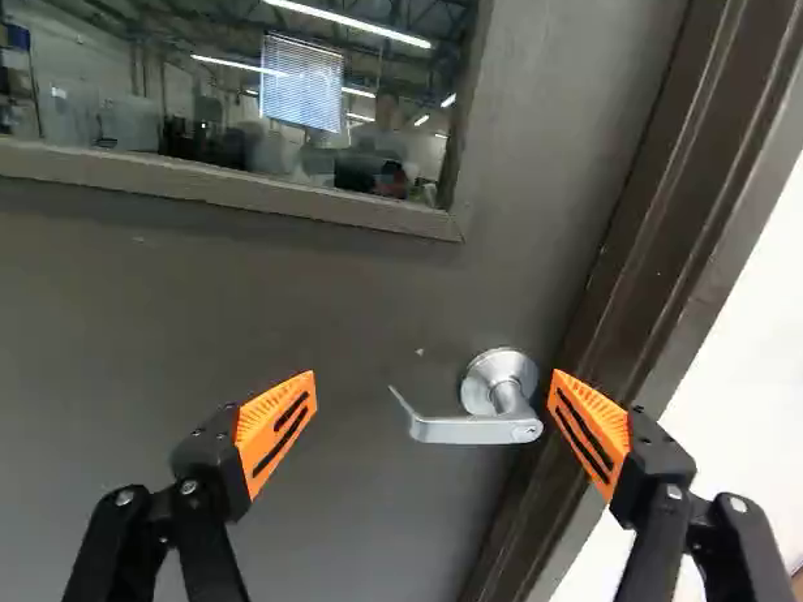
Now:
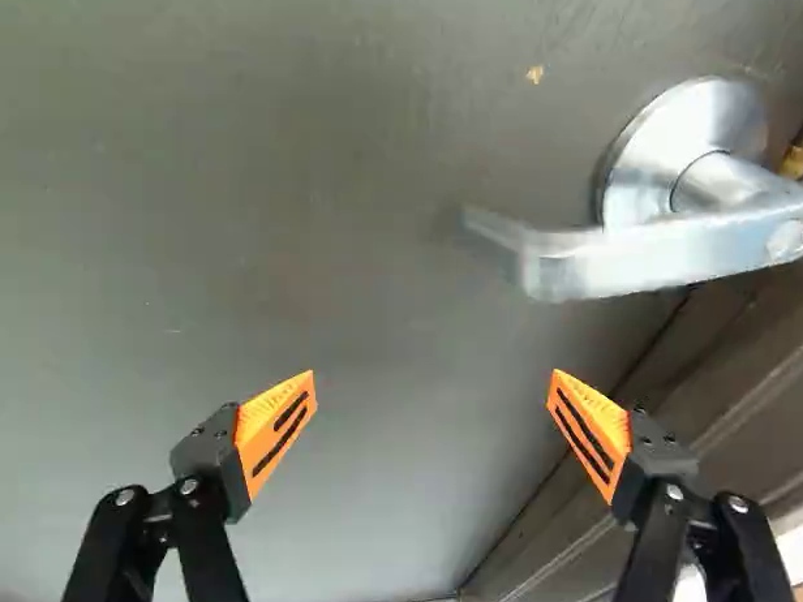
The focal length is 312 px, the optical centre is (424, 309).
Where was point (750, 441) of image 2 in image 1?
[540, 500]
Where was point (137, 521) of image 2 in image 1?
on the gripper
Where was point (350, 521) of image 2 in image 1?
[316, 584]
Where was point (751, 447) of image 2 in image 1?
[541, 503]
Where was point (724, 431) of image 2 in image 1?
[531, 495]
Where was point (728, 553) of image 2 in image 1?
on the gripper
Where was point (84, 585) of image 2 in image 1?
on the gripper
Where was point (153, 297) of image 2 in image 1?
hidden
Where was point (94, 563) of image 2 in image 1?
on the gripper
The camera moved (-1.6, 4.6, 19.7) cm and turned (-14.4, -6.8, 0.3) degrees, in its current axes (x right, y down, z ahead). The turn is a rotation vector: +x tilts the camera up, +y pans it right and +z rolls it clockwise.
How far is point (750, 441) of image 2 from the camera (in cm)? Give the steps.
In image 1: (540, 500)
Lens distortion: too large to triangulate
Depth by eye: about 17.6 cm
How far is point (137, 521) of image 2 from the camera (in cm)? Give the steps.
In image 1: it moves with the camera, so can't triangulate
Depth by eye: about 9.6 cm
